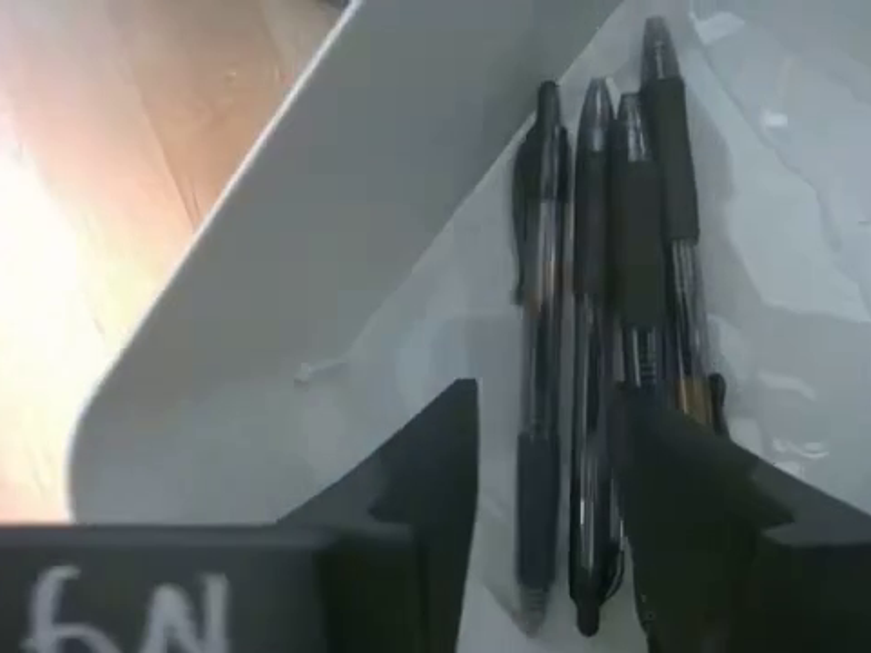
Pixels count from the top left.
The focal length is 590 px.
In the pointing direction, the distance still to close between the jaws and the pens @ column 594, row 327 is 4.3 cm.
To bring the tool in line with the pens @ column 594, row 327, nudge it right.
